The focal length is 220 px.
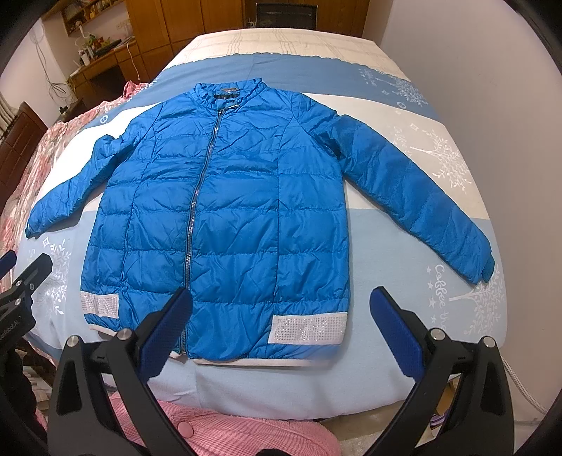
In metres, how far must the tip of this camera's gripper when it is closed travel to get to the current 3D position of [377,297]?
0.056

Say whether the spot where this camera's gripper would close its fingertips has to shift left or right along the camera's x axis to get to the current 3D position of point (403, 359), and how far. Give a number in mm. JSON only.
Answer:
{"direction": "right", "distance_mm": 50}

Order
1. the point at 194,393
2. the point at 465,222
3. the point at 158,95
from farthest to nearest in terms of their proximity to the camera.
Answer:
the point at 158,95 > the point at 465,222 > the point at 194,393

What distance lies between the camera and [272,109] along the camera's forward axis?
41.3cm

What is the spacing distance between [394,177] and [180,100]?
0.510 metres

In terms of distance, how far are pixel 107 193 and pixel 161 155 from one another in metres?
0.137

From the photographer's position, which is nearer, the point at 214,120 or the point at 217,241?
the point at 217,241

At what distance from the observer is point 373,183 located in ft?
1.108

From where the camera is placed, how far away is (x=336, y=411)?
0.218 meters

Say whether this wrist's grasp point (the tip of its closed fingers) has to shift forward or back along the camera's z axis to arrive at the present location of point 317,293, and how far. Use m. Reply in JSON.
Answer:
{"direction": "forward", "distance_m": 0.143}

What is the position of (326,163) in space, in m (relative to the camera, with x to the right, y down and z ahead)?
(0.079, -0.119, 0.353)

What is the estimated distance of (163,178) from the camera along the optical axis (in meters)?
0.333

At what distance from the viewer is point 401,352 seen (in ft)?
0.235

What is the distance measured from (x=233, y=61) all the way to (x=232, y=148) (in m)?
0.449

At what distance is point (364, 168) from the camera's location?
343 mm

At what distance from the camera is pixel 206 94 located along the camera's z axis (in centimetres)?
42.3

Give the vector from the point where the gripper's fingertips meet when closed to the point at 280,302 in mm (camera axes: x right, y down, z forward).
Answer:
(-2, 53, 143)

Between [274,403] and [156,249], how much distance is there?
0.275 meters

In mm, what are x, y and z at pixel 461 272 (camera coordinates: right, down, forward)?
(333, 71, 293)

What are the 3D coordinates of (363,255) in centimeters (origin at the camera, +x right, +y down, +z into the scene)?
(12.3, 3.4, 30.6)

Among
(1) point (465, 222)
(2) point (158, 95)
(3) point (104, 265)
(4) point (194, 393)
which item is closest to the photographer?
(4) point (194, 393)

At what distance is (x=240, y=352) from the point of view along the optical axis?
0.240 m

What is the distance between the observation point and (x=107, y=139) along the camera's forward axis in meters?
0.359

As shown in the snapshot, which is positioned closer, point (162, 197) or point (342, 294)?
point (342, 294)

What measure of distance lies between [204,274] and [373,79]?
73.3cm

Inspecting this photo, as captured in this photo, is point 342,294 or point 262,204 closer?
point 342,294

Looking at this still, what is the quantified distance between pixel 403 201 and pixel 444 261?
0.447 ft
